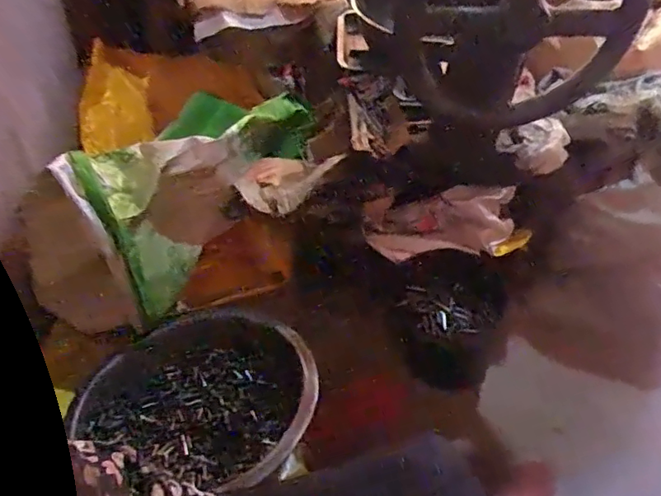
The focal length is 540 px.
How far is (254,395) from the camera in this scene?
0.97 meters

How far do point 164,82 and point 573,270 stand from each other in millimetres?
995

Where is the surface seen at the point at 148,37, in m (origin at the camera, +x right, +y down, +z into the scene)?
(-0.397, -0.460, 1.185)

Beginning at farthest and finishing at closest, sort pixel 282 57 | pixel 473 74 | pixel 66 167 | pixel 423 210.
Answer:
pixel 282 57
pixel 423 210
pixel 473 74
pixel 66 167

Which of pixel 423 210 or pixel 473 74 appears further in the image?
pixel 423 210

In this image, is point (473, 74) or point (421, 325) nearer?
point (473, 74)

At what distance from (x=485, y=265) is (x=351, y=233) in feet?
0.90

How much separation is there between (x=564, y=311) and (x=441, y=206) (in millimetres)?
344

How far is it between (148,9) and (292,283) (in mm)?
637

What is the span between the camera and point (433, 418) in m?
1.09

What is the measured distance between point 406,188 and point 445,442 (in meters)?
0.50

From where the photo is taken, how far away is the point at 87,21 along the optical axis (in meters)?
1.15

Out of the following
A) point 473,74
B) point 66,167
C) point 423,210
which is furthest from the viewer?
point 423,210

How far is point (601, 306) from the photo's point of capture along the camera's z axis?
1101mm

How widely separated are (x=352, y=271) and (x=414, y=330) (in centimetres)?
17.8

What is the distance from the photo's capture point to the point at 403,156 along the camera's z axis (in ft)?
3.32

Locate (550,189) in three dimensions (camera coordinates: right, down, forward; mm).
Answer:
(426, -114, 1052)

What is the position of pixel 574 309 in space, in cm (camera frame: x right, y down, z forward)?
(50.0, 12.6, 111.1)

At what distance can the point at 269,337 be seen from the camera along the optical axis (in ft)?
3.29

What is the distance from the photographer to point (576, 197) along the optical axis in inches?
41.40

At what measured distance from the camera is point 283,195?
100.8 cm

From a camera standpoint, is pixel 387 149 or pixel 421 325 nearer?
pixel 387 149

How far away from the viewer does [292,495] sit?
107.9cm
